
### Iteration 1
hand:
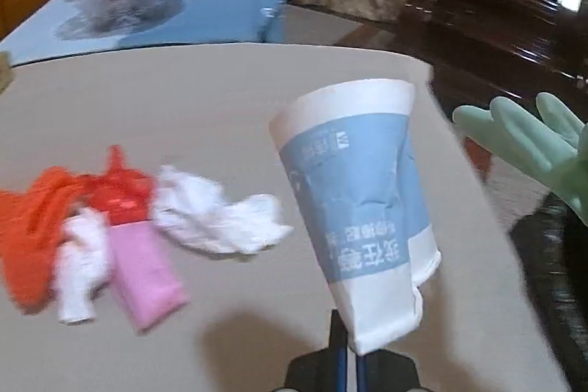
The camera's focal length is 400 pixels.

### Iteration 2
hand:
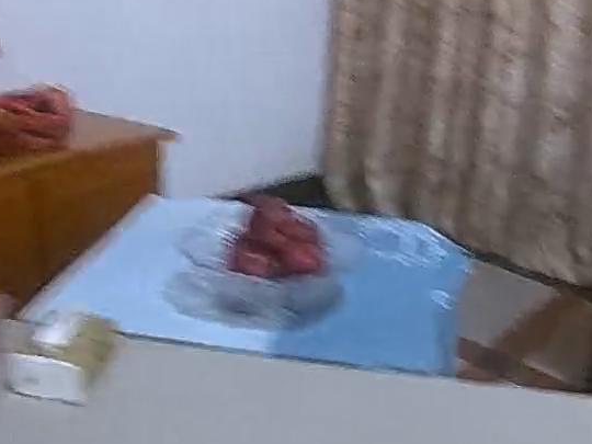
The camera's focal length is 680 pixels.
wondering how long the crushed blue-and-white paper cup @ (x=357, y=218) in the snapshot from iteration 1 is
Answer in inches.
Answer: It comes to about 2.7 inches.
